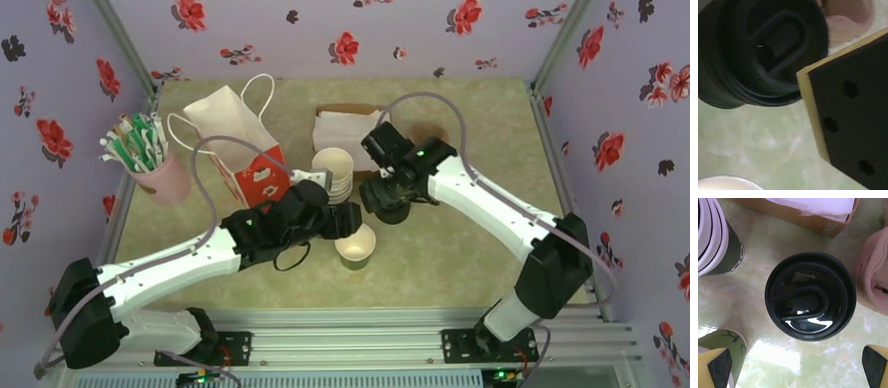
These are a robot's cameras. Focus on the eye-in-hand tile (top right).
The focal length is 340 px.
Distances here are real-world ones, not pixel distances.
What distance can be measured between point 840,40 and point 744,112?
0.111 m

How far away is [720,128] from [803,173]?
99 mm

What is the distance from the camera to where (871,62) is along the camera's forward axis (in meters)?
0.097

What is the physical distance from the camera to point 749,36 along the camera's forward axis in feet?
0.671

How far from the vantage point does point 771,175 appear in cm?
31.4

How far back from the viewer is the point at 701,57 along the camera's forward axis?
0.235 m

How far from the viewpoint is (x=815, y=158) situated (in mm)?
354

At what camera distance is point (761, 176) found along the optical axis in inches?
12.04

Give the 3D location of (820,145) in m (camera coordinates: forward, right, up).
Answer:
(0.128, 0.010, -0.019)

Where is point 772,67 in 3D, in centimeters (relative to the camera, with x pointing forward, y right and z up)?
(21.2, -1.3, 1.7)

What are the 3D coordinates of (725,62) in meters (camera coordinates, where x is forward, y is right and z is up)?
(0.211, -0.043, 0.021)

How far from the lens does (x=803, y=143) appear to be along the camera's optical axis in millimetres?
349

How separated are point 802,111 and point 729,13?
0.570 ft

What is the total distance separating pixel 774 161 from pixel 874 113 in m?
0.227

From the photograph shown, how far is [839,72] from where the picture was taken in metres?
0.106

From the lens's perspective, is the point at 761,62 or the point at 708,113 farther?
the point at 708,113

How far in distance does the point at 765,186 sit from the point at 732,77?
13.2 cm

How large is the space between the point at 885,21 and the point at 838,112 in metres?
0.420

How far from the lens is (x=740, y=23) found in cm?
20.2
